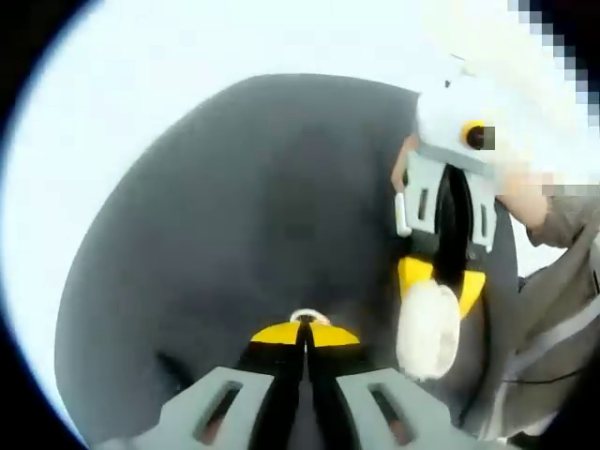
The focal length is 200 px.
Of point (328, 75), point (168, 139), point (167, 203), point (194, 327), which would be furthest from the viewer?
point (328, 75)

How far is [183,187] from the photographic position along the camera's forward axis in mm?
226

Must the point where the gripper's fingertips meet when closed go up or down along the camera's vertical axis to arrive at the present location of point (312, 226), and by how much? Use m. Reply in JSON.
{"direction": "up", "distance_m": 0.055}

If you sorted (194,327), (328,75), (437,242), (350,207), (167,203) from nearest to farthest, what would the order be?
(437,242)
(194,327)
(350,207)
(167,203)
(328,75)

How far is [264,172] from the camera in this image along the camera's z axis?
220 mm

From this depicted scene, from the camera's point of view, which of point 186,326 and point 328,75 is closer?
point 186,326

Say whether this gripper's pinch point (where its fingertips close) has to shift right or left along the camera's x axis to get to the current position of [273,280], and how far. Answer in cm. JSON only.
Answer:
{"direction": "left", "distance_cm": 2.3}

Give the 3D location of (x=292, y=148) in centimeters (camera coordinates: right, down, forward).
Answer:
(-1.8, -10.6, 24.0)

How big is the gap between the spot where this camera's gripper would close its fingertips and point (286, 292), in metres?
0.03

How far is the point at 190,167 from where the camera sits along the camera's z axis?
247 millimetres

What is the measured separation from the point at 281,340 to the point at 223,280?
0.10 meters

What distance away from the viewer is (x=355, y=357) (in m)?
0.07

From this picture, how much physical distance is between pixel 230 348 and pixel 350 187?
7.25 inches

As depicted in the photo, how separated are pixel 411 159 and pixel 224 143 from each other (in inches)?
10.26

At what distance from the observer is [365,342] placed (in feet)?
0.40

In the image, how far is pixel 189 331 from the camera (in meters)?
0.13

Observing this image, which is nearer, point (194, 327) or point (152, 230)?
point (194, 327)

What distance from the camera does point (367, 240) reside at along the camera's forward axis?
0.17m

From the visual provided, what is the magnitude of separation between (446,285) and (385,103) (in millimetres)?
356

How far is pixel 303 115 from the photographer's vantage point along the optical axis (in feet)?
0.94

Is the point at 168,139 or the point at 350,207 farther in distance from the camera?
the point at 168,139

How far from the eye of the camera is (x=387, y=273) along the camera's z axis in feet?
0.49

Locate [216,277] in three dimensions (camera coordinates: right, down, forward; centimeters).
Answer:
(-7.9, 4.0, 15.9)

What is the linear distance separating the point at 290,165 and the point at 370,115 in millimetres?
181

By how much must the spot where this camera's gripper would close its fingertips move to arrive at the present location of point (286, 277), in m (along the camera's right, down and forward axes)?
(-0.013, -0.014, 0.031)

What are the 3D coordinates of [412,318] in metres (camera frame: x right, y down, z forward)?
(0.057, 0.047, 0.089)

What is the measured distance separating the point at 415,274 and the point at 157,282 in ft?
0.76
